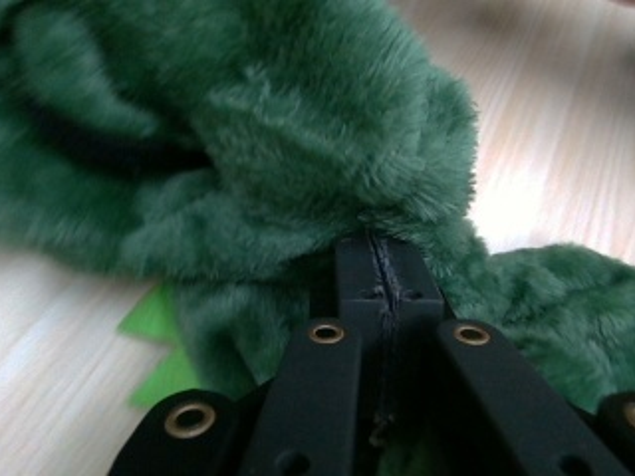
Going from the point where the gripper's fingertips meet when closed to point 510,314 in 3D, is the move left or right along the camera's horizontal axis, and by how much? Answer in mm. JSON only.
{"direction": "right", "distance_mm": 38}

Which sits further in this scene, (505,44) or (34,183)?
(505,44)

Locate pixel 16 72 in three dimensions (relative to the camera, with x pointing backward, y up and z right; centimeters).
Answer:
(-10.5, 4.0, -7.2)

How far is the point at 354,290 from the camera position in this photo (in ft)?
0.27

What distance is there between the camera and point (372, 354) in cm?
8.1

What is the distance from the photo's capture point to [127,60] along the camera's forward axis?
98 mm

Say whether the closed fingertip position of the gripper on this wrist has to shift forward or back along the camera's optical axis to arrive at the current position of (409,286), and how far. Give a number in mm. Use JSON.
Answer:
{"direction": "back", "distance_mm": 29}

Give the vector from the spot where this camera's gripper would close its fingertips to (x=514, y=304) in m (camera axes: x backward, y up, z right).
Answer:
(-0.002, -0.011, 0.040)

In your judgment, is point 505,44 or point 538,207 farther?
point 505,44

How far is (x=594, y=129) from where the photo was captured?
19.0 centimetres

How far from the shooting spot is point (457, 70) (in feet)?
0.60

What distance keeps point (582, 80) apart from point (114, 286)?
0.22 meters

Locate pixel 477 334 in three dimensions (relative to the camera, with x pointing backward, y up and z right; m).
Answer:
(-0.073, -0.017, 0.027)

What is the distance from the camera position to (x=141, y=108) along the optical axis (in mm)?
108

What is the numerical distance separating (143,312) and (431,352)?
0.218 ft

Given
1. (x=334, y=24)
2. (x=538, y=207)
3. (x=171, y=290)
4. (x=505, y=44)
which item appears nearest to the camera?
(x=334, y=24)

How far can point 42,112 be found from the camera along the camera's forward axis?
105 millimetres

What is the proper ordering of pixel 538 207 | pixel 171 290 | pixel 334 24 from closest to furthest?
pixel 334 24 < pixel 171 290 < pixel 538 207

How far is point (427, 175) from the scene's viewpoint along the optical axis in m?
0.10

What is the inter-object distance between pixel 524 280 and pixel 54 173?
125 mm

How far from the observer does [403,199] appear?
100 millimetres

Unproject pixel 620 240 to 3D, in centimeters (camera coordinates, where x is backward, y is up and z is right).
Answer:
(-17.2, -0.1, 12.5)

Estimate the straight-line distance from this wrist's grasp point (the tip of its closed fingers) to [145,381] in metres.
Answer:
0.07

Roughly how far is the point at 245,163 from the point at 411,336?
0.174ft

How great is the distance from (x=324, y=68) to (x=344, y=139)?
0.01 meters

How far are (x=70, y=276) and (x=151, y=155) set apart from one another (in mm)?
37
